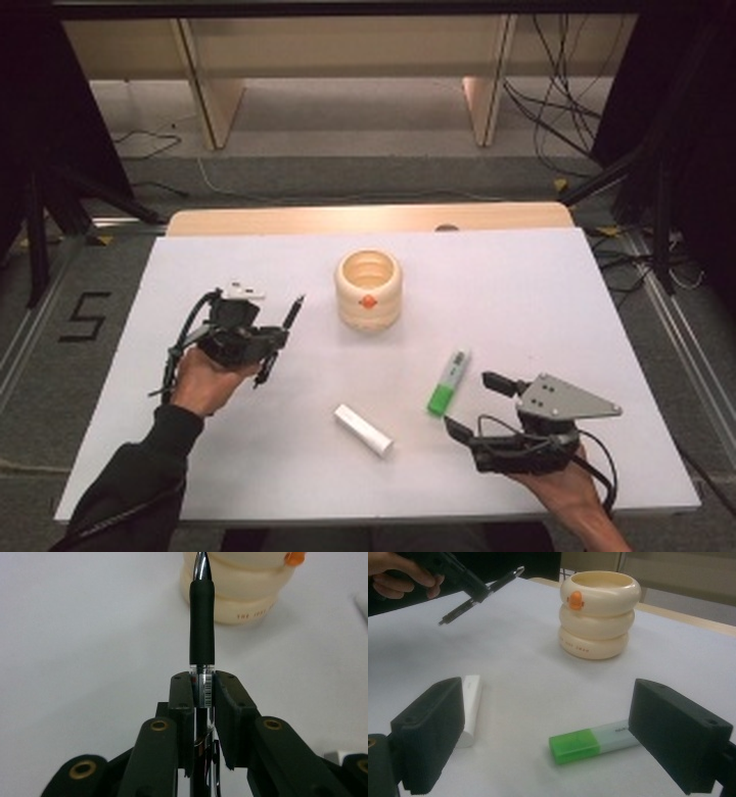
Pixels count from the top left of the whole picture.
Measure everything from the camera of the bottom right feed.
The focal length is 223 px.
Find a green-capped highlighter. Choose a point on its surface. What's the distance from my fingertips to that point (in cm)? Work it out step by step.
Where the fingertips would meet: at (543, 691), depth ≈ 11.2 cm
Green-capped highlighter: at (593, 741), depth ≈ 19.6 cm
Ahead = object depth - fingertip depth = 19.6 - 11.2 = 8.4 cm
Right of the fingertips ≈ 5.1 cm
Down from the fingertips ≈ 5.0 cm
Total distance = sqrt(ahead^2 + right^2 + down^2) = sqrt(8.4^2 + 5.1^2 + 5.0^2) = 11.0 cm
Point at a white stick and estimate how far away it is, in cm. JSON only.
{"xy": [471, 700], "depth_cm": 23.8}
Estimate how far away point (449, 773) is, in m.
0.20
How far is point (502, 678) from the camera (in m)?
0.29
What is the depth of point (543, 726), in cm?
23.1
